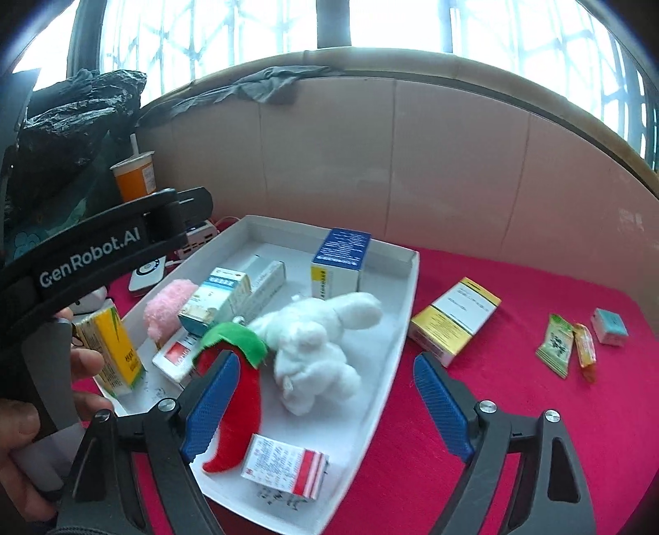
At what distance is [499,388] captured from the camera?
0.185 metres

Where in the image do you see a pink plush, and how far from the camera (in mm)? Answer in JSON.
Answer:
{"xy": [166, 302], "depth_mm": 199}

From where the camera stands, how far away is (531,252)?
1.045 ft

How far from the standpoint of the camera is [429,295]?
29.2cm

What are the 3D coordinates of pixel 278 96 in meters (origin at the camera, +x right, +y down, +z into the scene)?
(-0.065, -0.255, 0.272)

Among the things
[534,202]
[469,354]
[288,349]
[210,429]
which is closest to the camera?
[210,429]

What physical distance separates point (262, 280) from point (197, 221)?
148mm

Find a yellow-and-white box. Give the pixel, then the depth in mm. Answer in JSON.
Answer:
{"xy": [455, 321], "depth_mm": 228}

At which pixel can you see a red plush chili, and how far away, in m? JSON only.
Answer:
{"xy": [241, 395], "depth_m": 0.156}

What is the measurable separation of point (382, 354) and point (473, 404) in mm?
160

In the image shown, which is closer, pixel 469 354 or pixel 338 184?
pixel 469 354

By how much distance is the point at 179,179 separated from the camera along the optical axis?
16.42 inches

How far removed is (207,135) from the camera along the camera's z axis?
0.349m

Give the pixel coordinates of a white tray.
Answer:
[406,283]

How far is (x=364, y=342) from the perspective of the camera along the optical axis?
23.8 centimetres

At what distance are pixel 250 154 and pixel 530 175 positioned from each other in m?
0.437

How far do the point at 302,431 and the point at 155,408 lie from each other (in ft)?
0.444

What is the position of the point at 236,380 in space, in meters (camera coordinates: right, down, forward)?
(-0.042, 0.045, 0.107)

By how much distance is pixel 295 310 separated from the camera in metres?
0.206

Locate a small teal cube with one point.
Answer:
[609, 326]

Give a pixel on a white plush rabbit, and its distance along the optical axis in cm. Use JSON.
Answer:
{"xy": [317, 341], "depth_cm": 16.7}

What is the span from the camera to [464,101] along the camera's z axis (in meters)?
0.230

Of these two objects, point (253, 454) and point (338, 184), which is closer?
point (253, 454)
